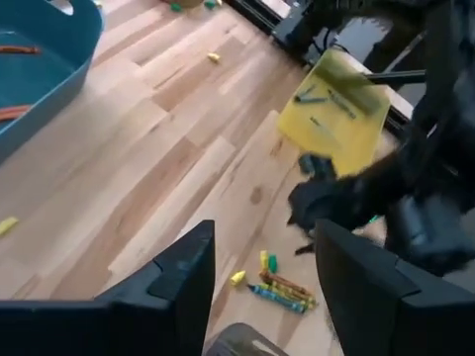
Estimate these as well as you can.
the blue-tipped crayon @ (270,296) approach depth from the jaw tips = 26.9 centimeters.
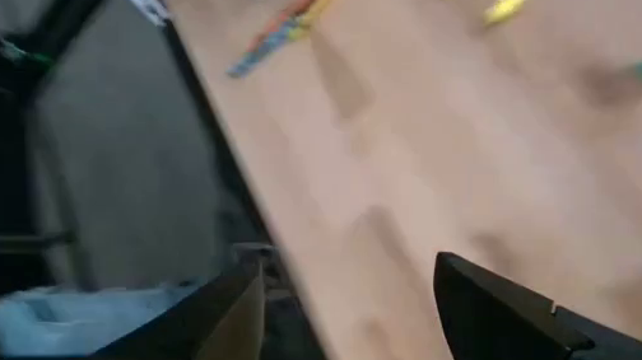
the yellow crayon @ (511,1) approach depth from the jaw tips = 21.3 centimeters.
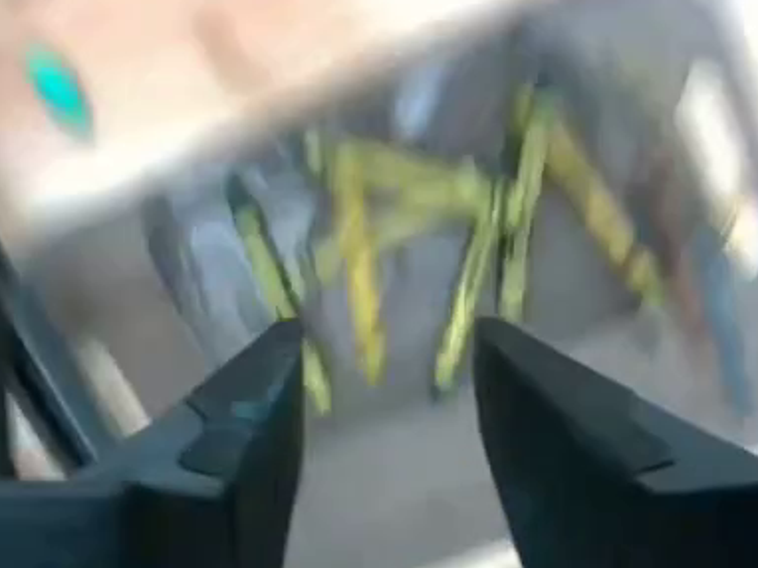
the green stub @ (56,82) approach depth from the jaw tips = 14.9 centimeters.
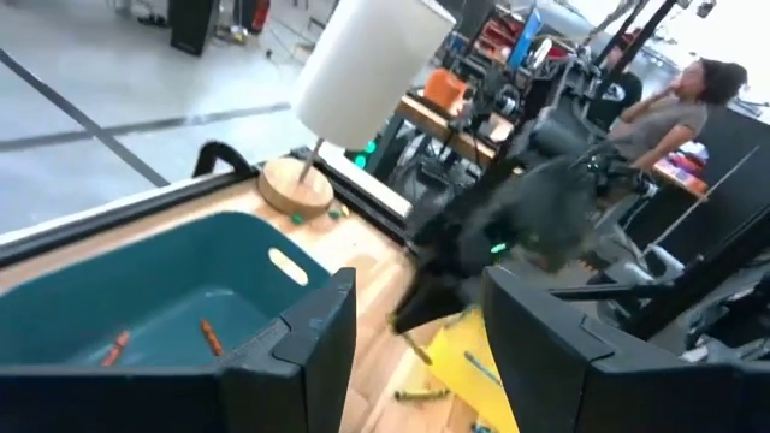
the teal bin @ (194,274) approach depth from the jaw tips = 31.9 centimeters.
